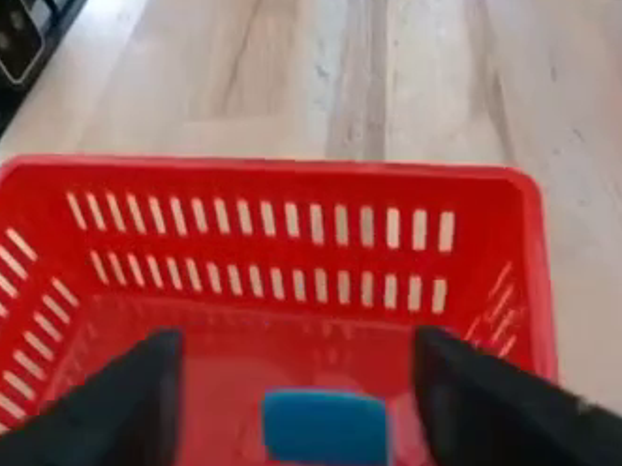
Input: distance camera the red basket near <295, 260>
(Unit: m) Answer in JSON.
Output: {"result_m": 0.18}
